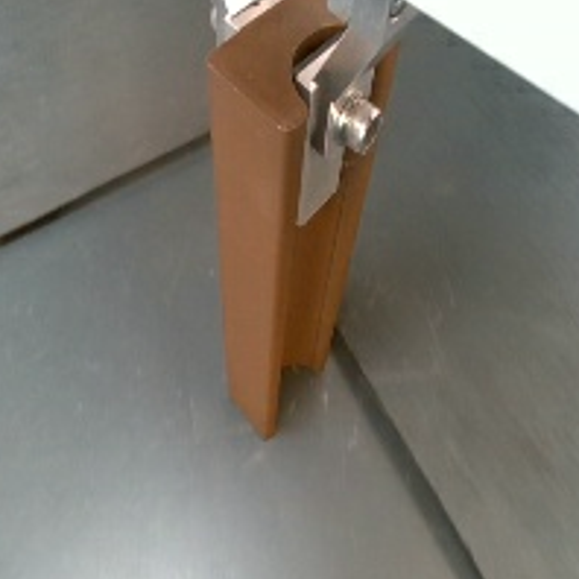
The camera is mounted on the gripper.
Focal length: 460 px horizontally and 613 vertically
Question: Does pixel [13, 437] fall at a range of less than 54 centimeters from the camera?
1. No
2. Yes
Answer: 2

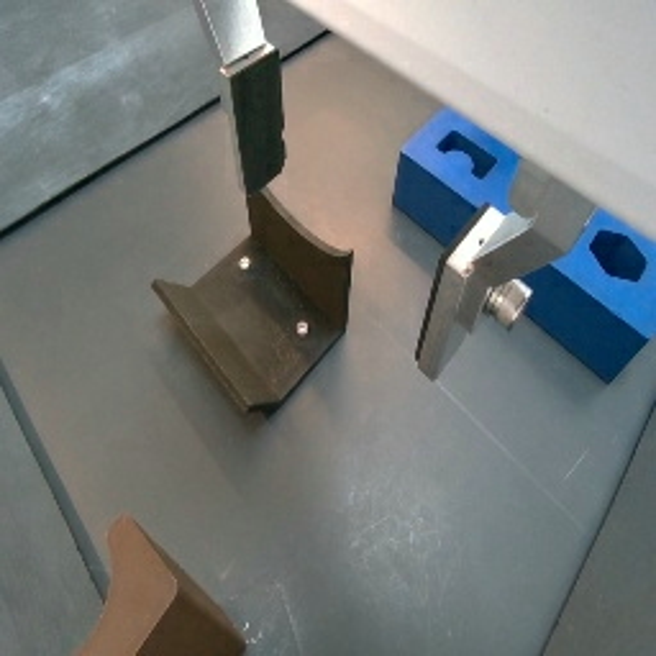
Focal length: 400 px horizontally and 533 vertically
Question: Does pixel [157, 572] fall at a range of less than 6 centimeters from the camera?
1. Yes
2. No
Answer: 2

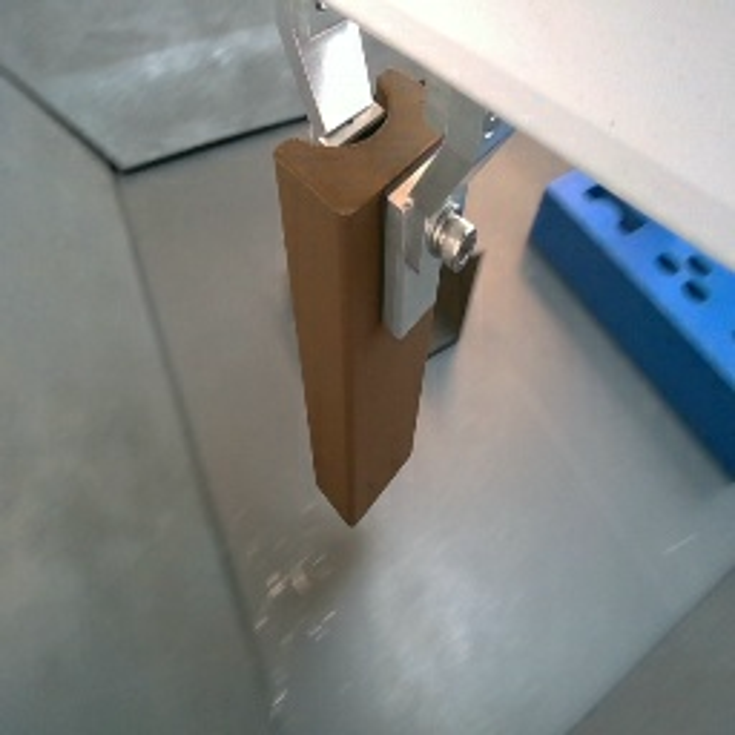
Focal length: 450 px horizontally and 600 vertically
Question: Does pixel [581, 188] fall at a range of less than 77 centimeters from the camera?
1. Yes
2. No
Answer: 1

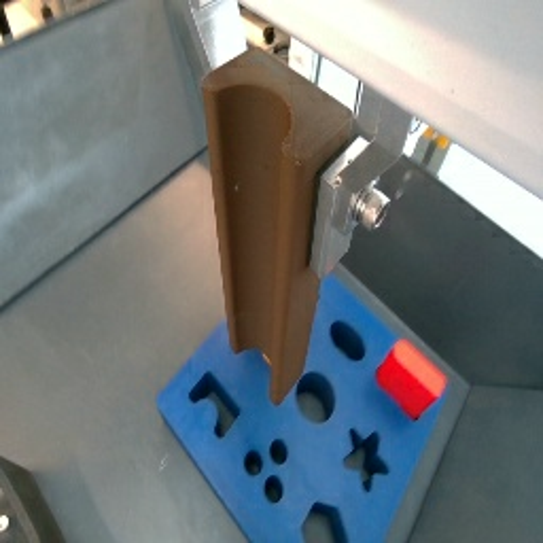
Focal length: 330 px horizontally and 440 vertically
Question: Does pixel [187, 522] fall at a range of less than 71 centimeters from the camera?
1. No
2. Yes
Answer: 2

